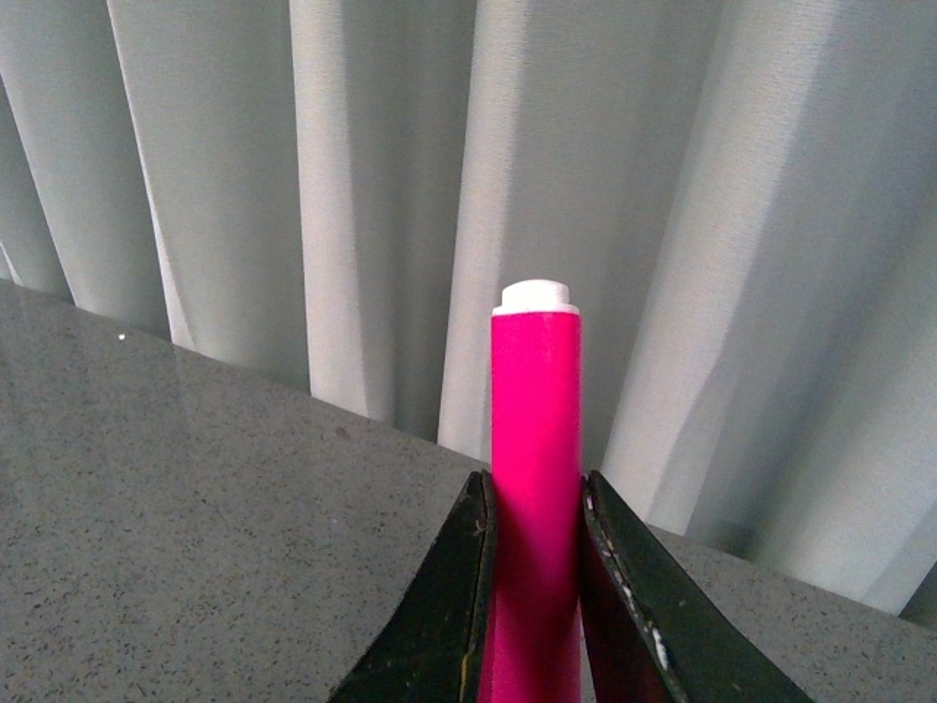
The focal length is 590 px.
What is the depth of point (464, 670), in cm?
6.0
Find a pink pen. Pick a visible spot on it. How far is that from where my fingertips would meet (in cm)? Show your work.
Where the fingertips would meet: at (515, 489), depth ≈ 10.0 cm
Pink pen: at (532, 648), depth ≈ 8.7 cm
Forward = object depth − fingertip depth = 8.7 − 10.0 = -1.3 cm
Right of the fingertips ≈ 0.2 cm
Down from the fingertips ≈ 2.1 cm
Straight-line distance = √(forward² + right² + down²) = √((-1.3)² + 0.2² + 2.1²) = 2.5 cm
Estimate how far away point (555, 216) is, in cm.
33.9
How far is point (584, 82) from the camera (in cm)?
30.0
